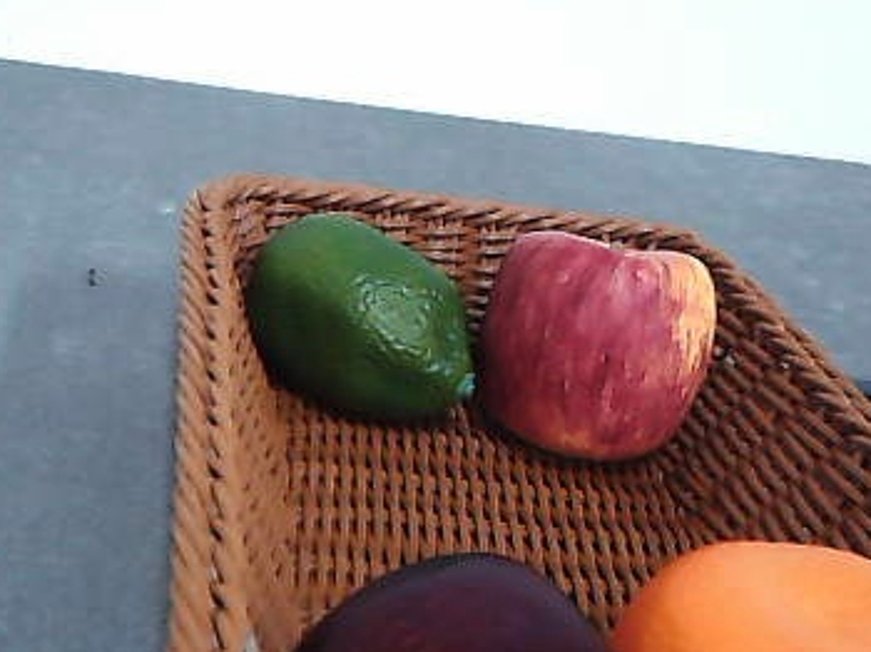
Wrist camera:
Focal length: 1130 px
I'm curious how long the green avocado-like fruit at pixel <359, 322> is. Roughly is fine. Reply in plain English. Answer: At its longest, the green avocado-like fruit at pixel <359, 322> measures roughly 8 cm.
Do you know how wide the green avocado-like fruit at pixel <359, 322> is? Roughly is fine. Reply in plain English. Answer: Measured across, the green avocado-like fruit at pixel <359, 322> comes to 6 cm.
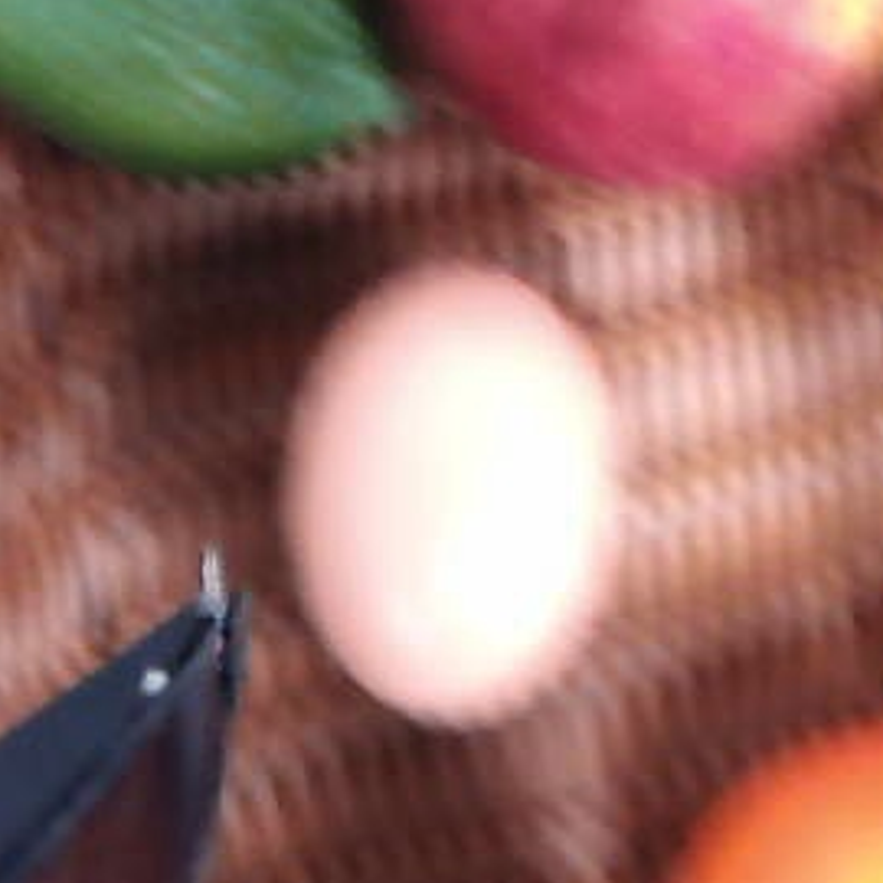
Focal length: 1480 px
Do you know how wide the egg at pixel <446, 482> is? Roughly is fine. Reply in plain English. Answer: Measured across, the egg at pixel <446, 482> comes to 4 cm.
